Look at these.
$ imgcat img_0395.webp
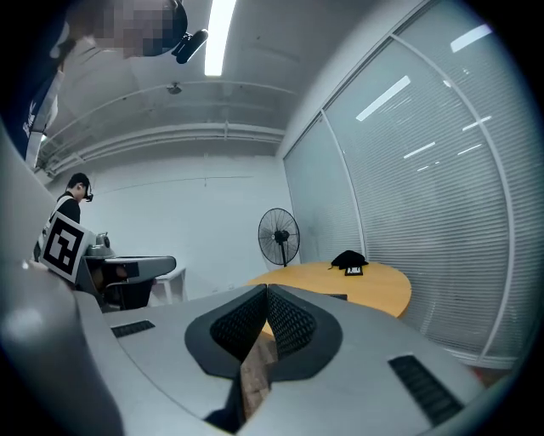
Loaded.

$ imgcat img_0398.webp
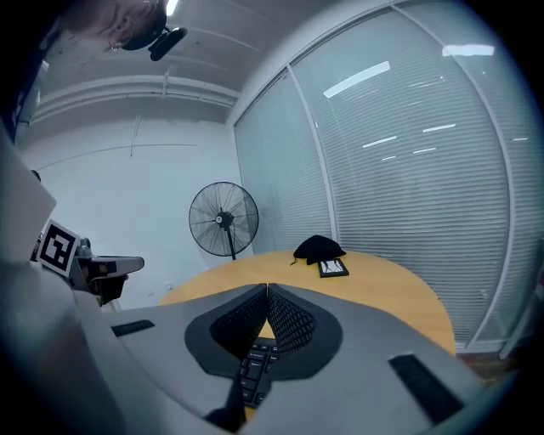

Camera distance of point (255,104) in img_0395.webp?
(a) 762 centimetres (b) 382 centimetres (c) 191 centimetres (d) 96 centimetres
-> (c) 191 centimetres
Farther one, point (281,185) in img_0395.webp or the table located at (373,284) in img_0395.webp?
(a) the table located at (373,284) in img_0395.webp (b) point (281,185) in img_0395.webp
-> (b) point (281,185) in img_0395.webp
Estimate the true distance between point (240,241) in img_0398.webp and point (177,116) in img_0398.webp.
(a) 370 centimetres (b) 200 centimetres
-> (b) 200 centimetres
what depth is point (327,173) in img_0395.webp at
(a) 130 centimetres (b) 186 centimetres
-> (a) 130 centimetres
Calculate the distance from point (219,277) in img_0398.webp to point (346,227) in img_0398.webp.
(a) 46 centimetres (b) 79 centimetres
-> (b) 79 centimetres
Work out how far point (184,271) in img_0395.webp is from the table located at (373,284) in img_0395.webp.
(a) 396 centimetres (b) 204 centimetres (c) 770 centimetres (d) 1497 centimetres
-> (b) 204 centimetres
